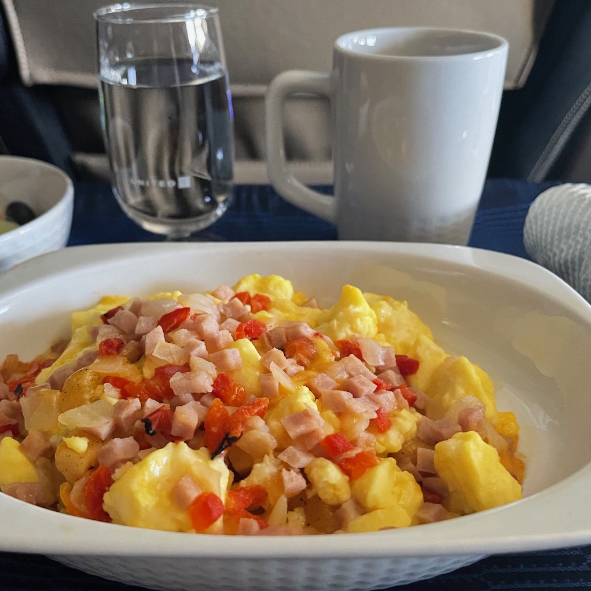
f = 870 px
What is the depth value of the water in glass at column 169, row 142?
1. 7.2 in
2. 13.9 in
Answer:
2
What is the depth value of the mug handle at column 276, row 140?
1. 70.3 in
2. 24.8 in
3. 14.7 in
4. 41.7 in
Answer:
3
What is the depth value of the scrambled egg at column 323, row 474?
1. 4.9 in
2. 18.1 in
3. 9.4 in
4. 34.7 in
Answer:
3
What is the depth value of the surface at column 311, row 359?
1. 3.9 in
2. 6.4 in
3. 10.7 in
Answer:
3
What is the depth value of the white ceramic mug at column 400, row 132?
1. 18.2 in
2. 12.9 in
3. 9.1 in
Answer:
2
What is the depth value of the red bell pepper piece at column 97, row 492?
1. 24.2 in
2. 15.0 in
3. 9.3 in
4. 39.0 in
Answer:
3
